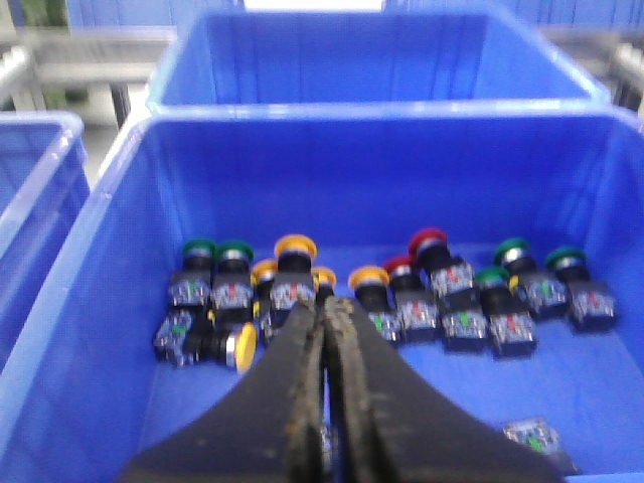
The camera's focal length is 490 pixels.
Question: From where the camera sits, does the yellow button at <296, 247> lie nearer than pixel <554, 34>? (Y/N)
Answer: Y

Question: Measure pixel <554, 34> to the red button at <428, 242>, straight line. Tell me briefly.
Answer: About 84.5 cm.

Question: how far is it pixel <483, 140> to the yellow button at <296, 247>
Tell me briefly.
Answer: Close to 19.3 cm.

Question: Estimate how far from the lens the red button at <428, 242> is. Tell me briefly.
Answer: I'd say 45.4 cm.

